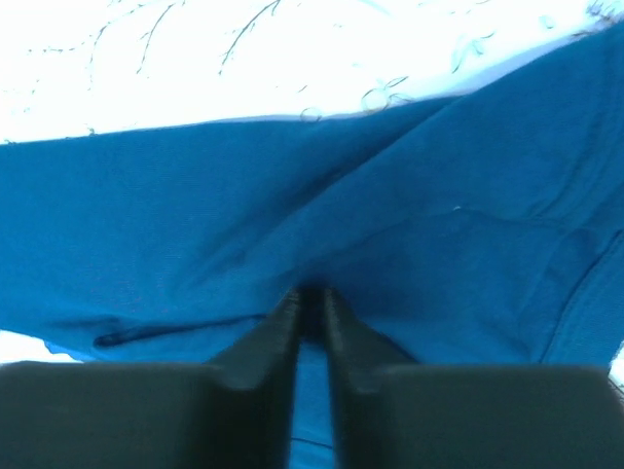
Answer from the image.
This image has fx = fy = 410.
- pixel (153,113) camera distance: 15.2 centimeters
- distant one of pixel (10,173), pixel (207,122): Pixel (10,173)
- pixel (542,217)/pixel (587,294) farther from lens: Pixel (587,294)
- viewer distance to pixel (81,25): 14.2 centimeters
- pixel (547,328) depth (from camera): 15.6 centimeters
